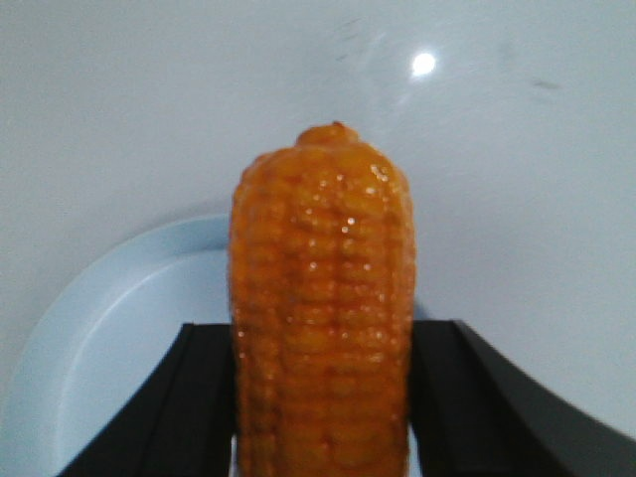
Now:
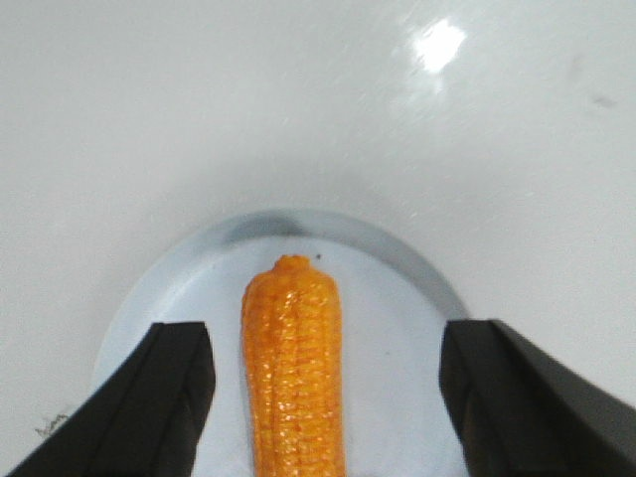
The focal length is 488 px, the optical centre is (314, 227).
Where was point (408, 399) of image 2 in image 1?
hidden
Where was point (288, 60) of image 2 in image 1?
[215, 53]
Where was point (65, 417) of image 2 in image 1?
out of view
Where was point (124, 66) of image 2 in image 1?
[36, 72]
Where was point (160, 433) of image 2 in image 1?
on the gripper
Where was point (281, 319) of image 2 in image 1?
moved
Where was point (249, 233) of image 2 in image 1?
[179, 247]
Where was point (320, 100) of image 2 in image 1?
[252, 95]
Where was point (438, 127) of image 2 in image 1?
[385, 115]
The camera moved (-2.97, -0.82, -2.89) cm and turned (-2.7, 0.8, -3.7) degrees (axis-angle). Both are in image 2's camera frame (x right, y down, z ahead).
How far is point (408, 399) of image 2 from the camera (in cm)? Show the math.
Match in image 1: hidden, so can't triangulate
Depth by eye: about 23.1 cm
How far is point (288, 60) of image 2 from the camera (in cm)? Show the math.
Match in image 1: (215, 53)
Lens distortion: small
Corrected for the turn = (215, 53) rotated by (2.7, -0.8, 3.7) degrees = (218, 20)
Disparity in x = 218 - 288 = -70 px
Pixels from centre = 218 - 314 = -96 px
Depth = (focal length * move right - pixels from centre * move ahead) / disparity = (488 * (-2.97) - (-96) * (-2.89)) / (-70) = (-1449.36 - 277.44) / (-70) = -1726.8 / (-70) = 24.7 cm
